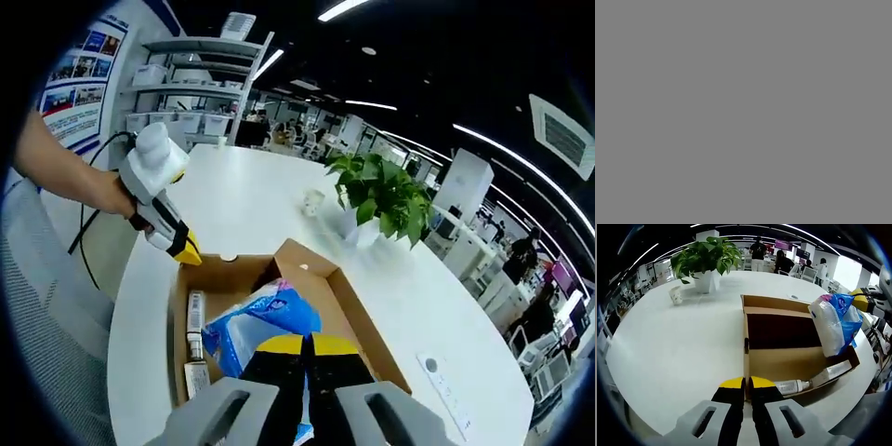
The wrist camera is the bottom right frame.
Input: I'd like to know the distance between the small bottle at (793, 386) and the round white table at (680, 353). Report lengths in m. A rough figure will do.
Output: ~0.28m.
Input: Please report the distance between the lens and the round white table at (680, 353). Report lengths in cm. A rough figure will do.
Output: ~21cm.
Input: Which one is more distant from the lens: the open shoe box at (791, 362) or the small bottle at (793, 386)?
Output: The open shoe box.
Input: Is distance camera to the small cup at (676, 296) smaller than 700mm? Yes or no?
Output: Yes.
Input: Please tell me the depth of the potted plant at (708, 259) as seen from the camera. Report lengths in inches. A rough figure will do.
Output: ~11in.
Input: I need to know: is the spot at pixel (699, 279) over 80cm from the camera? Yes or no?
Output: No.
